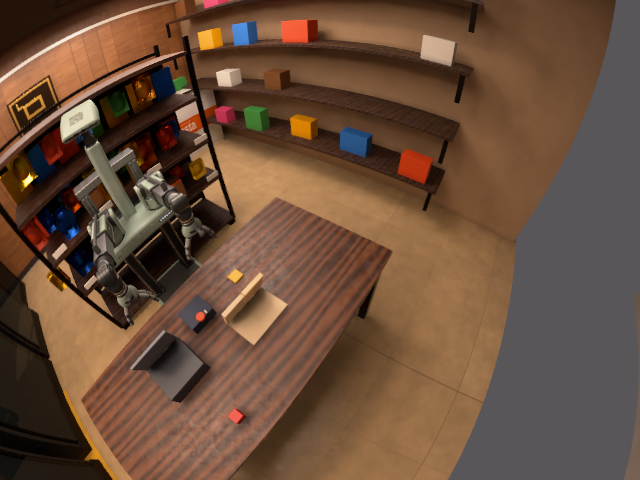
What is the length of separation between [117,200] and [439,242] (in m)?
2.637

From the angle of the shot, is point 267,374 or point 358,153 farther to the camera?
point 358,153

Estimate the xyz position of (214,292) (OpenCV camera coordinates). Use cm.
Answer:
(-51.8, 25.8, 118.1)

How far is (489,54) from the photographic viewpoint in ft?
4.507

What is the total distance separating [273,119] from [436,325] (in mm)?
3076

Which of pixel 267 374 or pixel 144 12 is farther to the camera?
pixel 144 12

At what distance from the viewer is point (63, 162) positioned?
1120mm

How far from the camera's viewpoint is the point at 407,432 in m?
1.333

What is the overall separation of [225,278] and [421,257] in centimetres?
176.1

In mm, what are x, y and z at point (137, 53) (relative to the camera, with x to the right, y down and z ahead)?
(-2736, -2796, 2464)

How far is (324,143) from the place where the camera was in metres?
2.688

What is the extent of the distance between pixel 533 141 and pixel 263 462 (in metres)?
3.236

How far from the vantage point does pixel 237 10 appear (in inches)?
86.76

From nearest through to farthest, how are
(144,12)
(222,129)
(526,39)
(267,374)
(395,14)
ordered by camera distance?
1. (267,374)
2. (526,39)
3. (395,14)
4. (144,12)
5. (222,129)

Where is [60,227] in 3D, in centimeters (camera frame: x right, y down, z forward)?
(-172.3, -8.3, 109.7)

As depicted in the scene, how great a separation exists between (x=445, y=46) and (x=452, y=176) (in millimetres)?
1370

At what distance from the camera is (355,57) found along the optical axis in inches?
81.60

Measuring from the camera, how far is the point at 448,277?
2123 millimetres

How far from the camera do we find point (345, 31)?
1.911 meters

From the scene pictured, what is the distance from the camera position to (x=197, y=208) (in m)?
2.628

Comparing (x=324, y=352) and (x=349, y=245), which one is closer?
(x=324, y=352)

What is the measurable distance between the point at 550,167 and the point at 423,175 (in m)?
1.275

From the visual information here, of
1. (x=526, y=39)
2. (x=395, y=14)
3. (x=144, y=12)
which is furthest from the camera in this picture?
(x=144, y=12)
